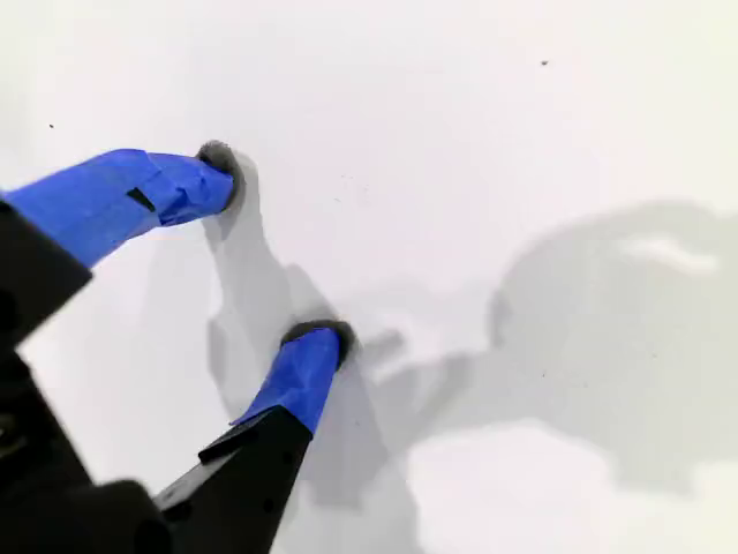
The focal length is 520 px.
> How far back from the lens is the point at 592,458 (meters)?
0.121 meters
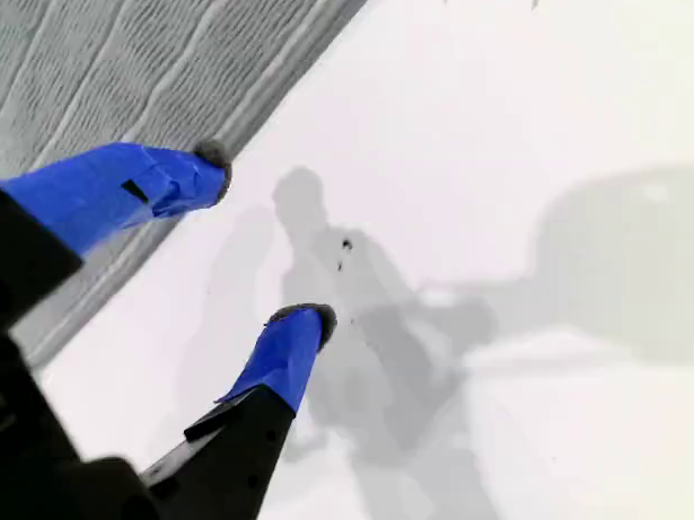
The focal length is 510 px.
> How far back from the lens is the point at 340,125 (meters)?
0.156 meters
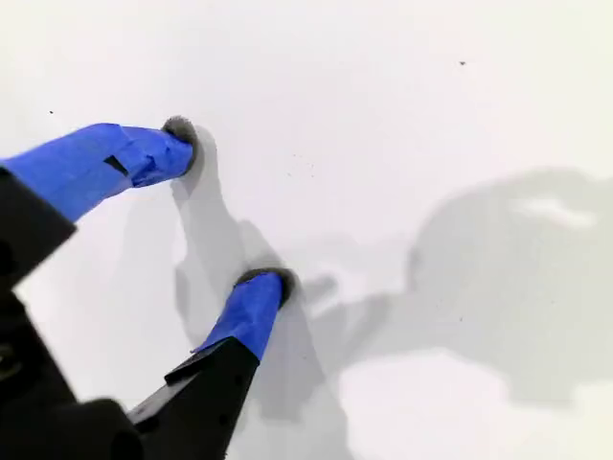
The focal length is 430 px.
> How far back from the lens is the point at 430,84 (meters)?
0.107 meters
